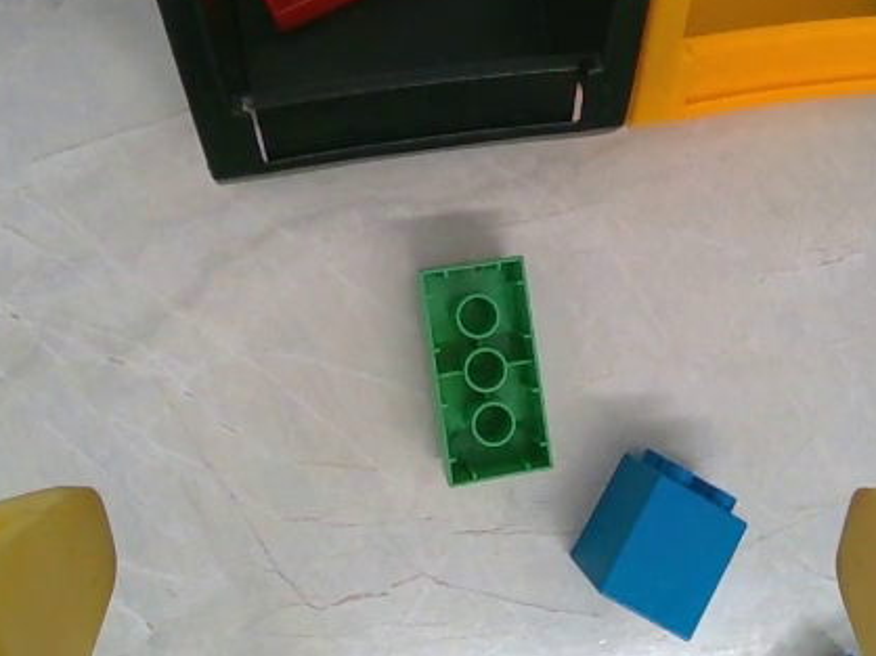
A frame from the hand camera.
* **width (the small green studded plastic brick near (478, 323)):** 3.1 cm.
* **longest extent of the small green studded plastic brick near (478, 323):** 6.3 cm.
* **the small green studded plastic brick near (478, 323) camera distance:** 24.8 cm.
